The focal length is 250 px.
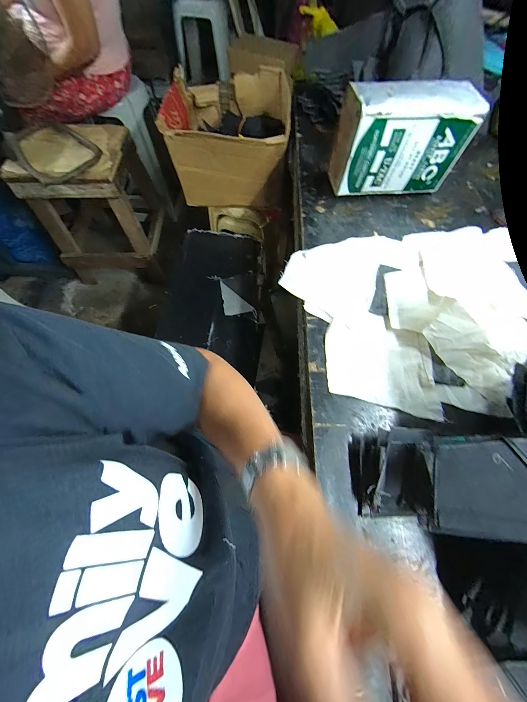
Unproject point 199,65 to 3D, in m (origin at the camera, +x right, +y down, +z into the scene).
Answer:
(-0.430, -1.931, 1.712)

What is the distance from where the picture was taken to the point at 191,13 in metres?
1.454

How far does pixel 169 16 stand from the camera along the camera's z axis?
1.688 metres

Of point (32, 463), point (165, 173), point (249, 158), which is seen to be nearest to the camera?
point (32, 463)

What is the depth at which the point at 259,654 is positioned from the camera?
0.331 metres

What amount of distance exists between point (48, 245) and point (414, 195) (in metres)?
1.714

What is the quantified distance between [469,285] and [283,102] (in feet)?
2.966

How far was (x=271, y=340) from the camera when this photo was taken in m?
1.226

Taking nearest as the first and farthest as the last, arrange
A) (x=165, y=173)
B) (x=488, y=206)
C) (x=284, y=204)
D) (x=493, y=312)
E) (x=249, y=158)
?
(x=493, y=312) → (x=488, y=206) → (x=249, y=158) → (x=284, y=204) → (x=165, y=173)

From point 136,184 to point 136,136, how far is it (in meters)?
0.204

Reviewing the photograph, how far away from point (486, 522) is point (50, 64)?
1.787 meters

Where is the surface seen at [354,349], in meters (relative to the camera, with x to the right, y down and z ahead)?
(0.150, -0.002, 0.420)

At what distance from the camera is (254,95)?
864mm

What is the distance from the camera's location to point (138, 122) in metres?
1.138

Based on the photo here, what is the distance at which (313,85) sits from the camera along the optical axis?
0.655 metres

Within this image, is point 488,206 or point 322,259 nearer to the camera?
point 322,259

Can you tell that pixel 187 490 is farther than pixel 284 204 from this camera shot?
No

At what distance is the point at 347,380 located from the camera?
398 millimetres

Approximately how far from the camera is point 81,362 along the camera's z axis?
17.0 centimetres

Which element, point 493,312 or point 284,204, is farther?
point 284,204

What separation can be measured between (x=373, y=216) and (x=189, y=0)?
2.037m

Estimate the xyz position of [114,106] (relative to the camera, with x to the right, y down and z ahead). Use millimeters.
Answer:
(-652, -1066, 1105)

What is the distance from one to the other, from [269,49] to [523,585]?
5.700 ft
